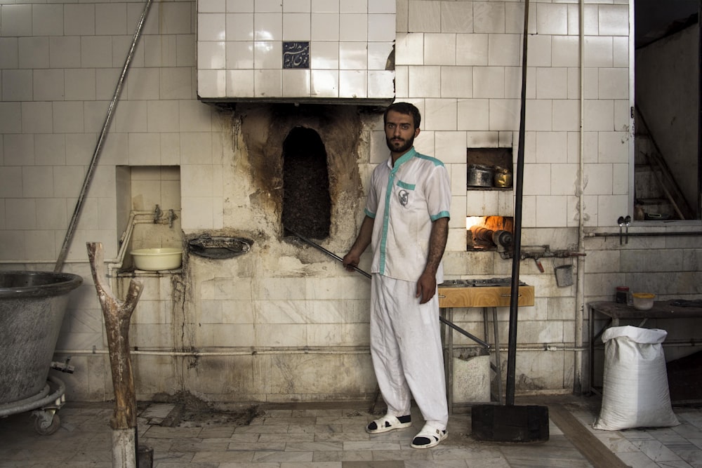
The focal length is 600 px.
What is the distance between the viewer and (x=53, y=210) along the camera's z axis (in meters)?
3.84

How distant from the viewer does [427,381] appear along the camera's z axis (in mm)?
3289

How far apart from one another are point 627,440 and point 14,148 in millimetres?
4027

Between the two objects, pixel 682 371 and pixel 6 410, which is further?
pixel 682 371

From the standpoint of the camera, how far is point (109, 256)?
3.86 m

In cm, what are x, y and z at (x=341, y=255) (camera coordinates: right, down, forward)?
(-6, 14, 387)

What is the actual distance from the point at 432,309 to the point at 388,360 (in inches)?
16.3

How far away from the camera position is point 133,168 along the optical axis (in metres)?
4.03

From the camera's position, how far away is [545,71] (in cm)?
385

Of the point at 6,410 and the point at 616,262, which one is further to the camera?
the point at 616,262

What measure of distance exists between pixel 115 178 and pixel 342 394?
6.57 feet

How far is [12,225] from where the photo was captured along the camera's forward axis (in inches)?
152

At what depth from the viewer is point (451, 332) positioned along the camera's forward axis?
3586 millimetres

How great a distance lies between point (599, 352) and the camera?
3967 millimetres

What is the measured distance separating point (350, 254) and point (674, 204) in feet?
8.21

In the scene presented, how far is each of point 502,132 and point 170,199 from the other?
2221 mm

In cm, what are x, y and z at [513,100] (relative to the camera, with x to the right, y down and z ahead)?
(103, -85, 384)

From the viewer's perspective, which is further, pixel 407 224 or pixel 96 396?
pixel 96 396

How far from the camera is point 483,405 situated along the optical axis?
129 inches

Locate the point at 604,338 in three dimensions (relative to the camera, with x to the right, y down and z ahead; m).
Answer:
(1.45, 0.60, 3.44)

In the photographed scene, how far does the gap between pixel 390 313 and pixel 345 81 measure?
4.38 feet
